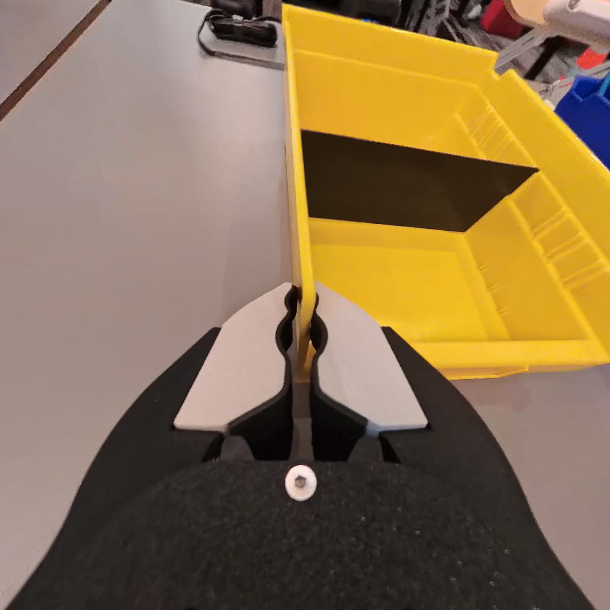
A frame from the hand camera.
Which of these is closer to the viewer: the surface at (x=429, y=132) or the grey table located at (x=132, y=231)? It looks like the grey table located at (x=132, y=231) is nearer.
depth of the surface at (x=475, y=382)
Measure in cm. Depth: 19.7 cm.
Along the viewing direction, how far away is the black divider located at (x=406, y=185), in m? Approximately 0.210 m.
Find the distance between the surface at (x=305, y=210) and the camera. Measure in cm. Depth: 12.4 cm.
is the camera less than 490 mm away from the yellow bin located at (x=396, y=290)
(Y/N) Y
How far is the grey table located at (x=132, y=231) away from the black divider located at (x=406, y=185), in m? About 0.228 m apart.
